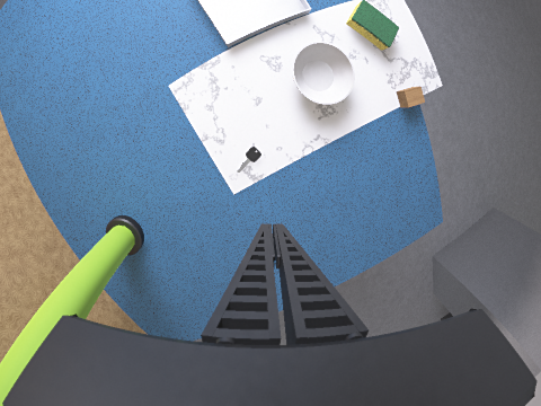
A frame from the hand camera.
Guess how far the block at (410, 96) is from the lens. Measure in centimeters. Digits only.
38.7
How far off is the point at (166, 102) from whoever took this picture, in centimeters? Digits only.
37.7
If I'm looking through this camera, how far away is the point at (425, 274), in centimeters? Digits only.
160.4
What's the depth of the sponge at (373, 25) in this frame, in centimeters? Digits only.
33.1
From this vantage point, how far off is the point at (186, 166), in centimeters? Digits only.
42.2
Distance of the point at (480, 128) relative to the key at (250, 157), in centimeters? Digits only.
184.4
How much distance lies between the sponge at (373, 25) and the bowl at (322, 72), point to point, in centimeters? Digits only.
14.5
